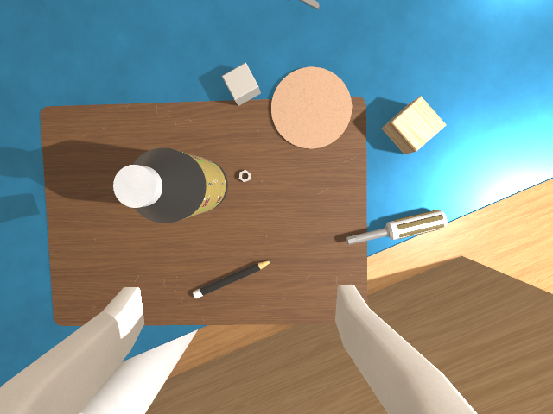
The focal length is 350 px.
What is the depth value of the screwdriver located at 405,227?
approx. 15.8 inches
Based on this photo, what's the distance between the bottle located at 170,185 and the pen located at 230,279?
approx. 7.5 inches
Say whether point 183,75 is located less than 10 inches from the camera that shot this.
nope
How far is the coaster located at 311,108 from me, looking through this camera?
approx. 16.3 inches
Given the block located at 241,84 and point 194,385, return the one closer to the camera.
the block located at 241,84
How far is it from the coaster located at 311,108 over to the block located at 241,84?
approx. 3.4 inches
what is distance of the nut located at 242,178 to the camera
approx. 16.5 inches
checking depth order, the pen located at 230,279 or the bottle located at 170,185 nearer the camera?
the bottle
